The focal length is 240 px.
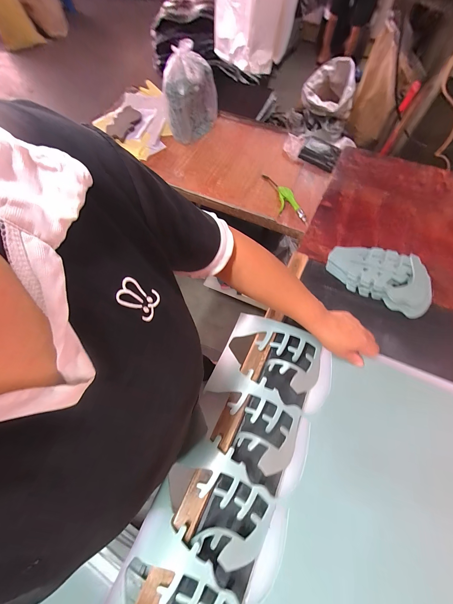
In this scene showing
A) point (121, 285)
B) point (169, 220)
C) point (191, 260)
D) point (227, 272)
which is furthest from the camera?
point (227, 272)

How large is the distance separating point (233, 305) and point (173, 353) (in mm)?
1246

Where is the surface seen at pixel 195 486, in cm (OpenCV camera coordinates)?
(-4.7, 28.5, 37.6)

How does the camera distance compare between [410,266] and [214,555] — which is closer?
[214,555]

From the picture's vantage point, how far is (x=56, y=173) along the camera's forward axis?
0.510ft

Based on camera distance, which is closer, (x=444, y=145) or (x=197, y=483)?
(x=197, y=483)

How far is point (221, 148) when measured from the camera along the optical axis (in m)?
1.078

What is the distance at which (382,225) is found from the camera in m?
0.575

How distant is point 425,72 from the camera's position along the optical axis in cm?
171.7

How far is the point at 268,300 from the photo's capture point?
1.242ft

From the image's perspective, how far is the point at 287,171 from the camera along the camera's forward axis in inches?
38.38

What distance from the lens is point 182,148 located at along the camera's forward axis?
3.408 ft

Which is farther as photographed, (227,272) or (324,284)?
(324,284)

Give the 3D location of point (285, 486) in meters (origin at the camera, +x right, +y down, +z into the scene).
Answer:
(0.089, 0.278, 0.366)

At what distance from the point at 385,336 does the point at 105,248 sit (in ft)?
1.658

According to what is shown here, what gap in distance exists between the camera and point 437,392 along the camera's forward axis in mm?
396

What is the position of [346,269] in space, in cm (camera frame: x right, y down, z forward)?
(25.1, -6.7, 51.0)

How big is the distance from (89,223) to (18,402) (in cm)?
12.4

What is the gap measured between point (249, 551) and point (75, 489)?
0.950 ft

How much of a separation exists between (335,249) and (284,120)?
189.4 cm

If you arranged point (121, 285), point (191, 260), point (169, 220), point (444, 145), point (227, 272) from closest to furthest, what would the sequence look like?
1. point (121, 285)
2. point (169, 220)
3. point (191, 260)
4. point (227, 272)
5. point (444, 145)

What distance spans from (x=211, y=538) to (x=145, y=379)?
11.41 inches

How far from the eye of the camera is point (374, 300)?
497mm
